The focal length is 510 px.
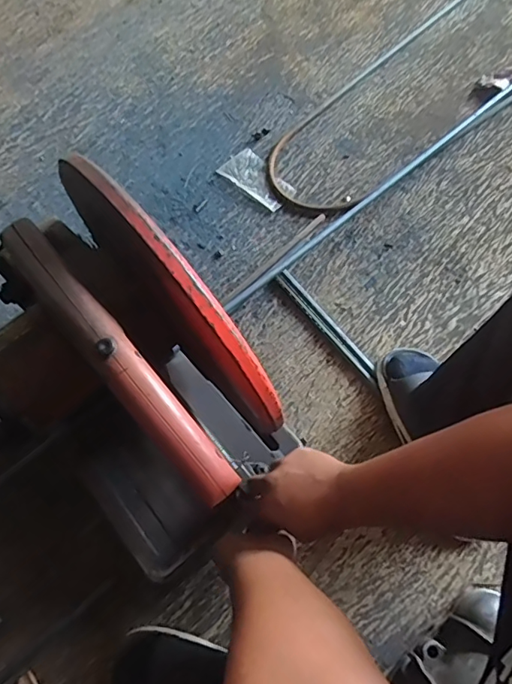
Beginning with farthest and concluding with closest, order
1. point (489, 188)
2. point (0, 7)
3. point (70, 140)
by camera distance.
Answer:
point (0, 7)
point (70, 140)
point (489, 188)

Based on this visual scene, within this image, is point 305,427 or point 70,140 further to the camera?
point 70,140

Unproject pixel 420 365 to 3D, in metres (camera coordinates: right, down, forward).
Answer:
(0.231, 0.033, 0.719)

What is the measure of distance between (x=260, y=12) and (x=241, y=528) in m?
1.08

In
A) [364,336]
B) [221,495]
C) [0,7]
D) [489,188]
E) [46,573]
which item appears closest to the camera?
[221,495]

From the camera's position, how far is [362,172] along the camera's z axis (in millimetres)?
931

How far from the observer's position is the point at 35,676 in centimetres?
63.6

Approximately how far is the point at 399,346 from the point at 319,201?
302mm

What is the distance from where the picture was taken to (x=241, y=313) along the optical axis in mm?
826

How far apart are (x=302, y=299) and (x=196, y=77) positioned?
57.1cm

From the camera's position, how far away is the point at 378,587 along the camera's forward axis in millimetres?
657

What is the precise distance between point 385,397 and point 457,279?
247 millimetres

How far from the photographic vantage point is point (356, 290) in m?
0.84

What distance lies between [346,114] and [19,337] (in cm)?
77.2

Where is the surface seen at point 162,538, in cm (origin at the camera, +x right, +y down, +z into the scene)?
(-11.5, 24.2, 63.4)

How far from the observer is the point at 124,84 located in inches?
42.22

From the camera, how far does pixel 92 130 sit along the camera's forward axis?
3.363ft

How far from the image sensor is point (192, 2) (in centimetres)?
116.2

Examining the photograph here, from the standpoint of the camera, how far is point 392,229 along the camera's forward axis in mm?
877

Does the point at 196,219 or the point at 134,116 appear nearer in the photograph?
the point at 196,219

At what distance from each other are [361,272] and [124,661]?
0.65 m

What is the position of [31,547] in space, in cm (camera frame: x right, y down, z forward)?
(-29.6, 27.0, 67.5)

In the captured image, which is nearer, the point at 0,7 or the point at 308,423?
the point at 308,423
